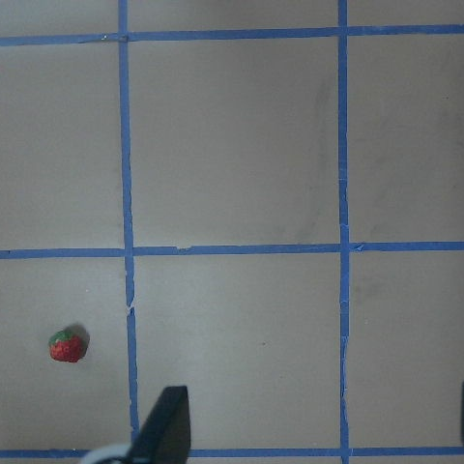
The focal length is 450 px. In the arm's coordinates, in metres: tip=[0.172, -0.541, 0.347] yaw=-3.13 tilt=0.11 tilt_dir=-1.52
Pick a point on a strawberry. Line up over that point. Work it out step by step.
Strawberry: at (67, 347)
Spot straight below the gripper: (304, 286)
Offset right in the image ≈ -0.260 m
Offset up in the image ≈ -0.058 m
Image right, in the arm's axes = (cos(yaw), sin(yaw)) = (cos(-3.13), sin(-3.13)) = (-1.000, -0.012)
Image up, in the arm's axes = (-sin(yaw), cos(yaw)) = (0.012, -1.000)
Move = offset right * image right + offset up * image up = -0.260 * (-1.000, -0.012) + (-0.058) * (0.012, -1.000) = (0.259, 0.061) m
New position = tip + move = (0.172, -0.541) + (0.259, 0.061) = (0.431, -0.480) m
Length of the move = sqrt(0.259^2 + 0.061^2) = 0.266 m
Lined up to begin with (within 0.02 m)? 0.266 >= 0.02, so no
